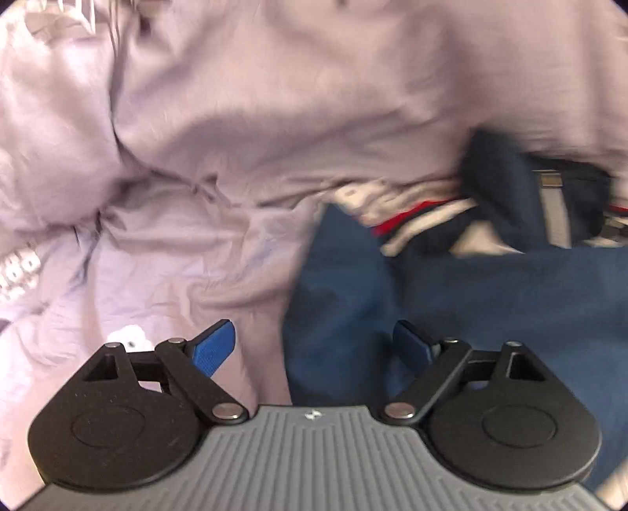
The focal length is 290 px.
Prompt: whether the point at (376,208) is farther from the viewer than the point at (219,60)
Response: yes

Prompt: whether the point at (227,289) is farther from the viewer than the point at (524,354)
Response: yes

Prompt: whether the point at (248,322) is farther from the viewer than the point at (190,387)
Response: yes

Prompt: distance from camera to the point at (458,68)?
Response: 135 mm

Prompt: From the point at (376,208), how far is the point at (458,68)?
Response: 110 mm

